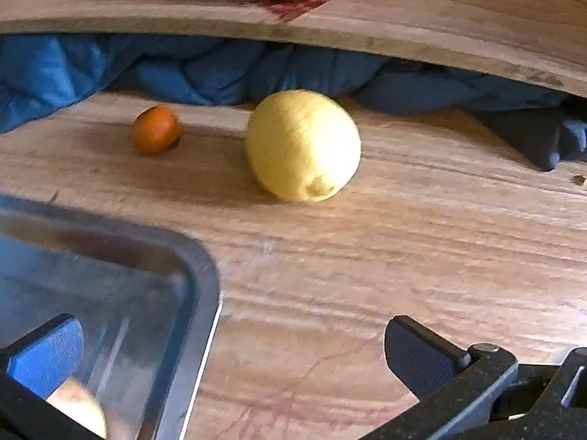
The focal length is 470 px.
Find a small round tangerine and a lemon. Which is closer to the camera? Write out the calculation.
Small round tangerine: at (155, 129), depth ≈ 26.7 cm
Lemon: at (304, 146), depth ≈ 21.5 cm
Compare the depths: 21.5 < 26.7
Closer: lemon
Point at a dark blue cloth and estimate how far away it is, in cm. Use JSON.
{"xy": [202, 69], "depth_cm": 29.1}
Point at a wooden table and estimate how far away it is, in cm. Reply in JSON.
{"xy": [446, 277], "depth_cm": 21.9}
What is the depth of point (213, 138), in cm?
28.7
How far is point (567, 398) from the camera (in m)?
0.065
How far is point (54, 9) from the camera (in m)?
0.278
